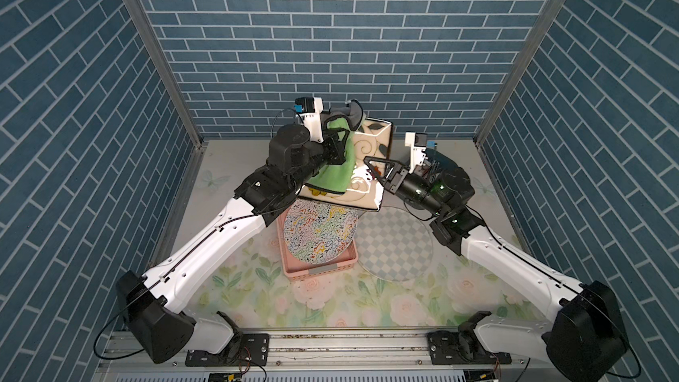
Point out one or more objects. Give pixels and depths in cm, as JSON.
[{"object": "pink perforated plastic basket", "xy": [292, 268], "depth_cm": 88.3}]
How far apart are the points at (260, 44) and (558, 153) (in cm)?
95.5
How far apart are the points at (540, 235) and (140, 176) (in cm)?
124.3
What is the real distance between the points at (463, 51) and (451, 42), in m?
0.058
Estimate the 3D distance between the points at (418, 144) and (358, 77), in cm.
48.9
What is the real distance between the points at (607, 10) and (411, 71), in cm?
49.5
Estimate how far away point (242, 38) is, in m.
0.936
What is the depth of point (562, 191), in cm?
83.7
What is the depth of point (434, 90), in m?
1.088
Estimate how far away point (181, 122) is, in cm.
115.7
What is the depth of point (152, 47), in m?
0.930
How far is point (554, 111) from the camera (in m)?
0.870
